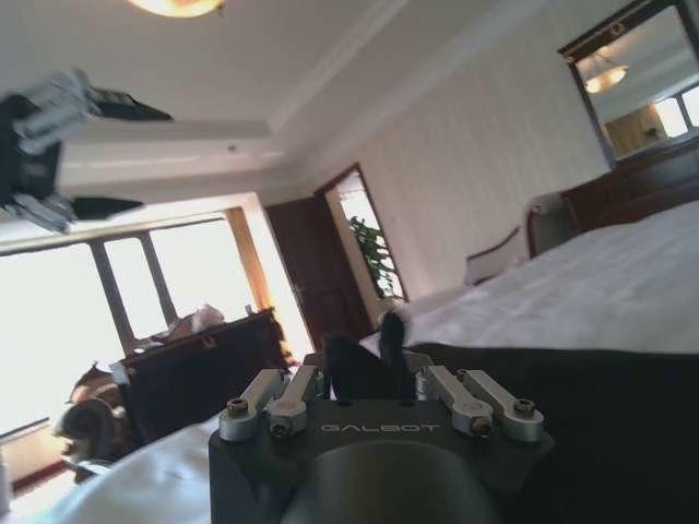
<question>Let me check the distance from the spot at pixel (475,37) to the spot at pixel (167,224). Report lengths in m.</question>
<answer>4.02 m</answer>
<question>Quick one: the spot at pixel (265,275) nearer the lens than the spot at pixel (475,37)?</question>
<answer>Nope</answer>
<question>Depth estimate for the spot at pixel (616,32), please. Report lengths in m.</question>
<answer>2.90 m</answer>
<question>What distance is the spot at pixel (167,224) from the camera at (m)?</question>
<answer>5.35 m</answer>
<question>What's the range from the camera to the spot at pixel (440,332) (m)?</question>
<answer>0.70 m</answer>
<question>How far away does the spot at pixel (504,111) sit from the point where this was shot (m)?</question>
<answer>3.62 m</answer>
